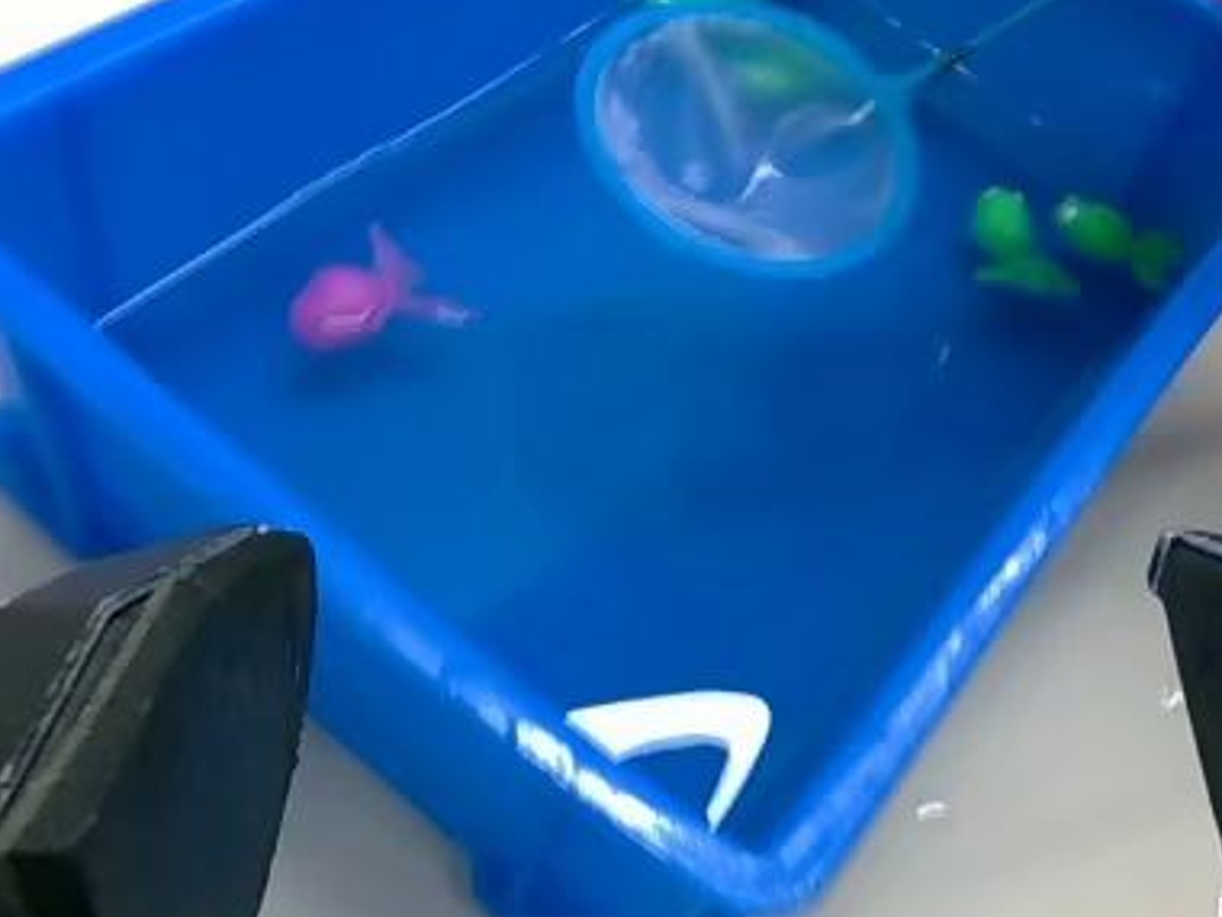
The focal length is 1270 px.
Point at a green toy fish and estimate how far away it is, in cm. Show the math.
Position in the image: (1001, 223)
Opposite edges: (978, 203), (1037, 295)
Size in pixels = sqrt((1037 - 978)**2 + (295 - 203)**2) = 109 px
True size ~ 3.0 cm
Distance from the camera = focal length * true size / size in pixels = 1270 * 3.0 / 109 = 35.0 cm
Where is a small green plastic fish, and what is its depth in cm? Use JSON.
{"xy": [1101, 230], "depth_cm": 34.8}
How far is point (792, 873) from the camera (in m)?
0.176
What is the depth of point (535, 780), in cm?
18.3
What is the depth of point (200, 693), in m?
0.072
